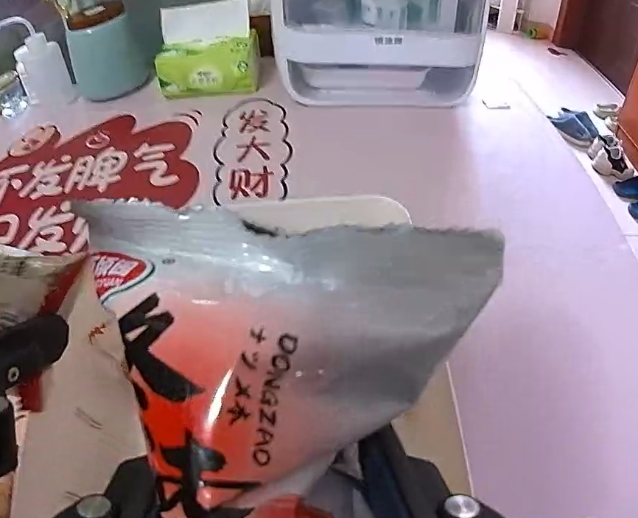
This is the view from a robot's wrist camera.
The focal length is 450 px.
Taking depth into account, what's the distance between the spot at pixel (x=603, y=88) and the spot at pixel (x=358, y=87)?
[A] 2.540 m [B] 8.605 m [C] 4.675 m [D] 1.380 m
[A] 2.540 m
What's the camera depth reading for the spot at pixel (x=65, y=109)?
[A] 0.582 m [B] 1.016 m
[A] 0.582 m
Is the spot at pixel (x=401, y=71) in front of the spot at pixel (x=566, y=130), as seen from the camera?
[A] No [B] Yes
[B] Yes
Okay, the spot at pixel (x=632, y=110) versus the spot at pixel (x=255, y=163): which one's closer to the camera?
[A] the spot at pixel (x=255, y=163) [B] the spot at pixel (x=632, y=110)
[A] the spot at pixel (x=255, y=163)
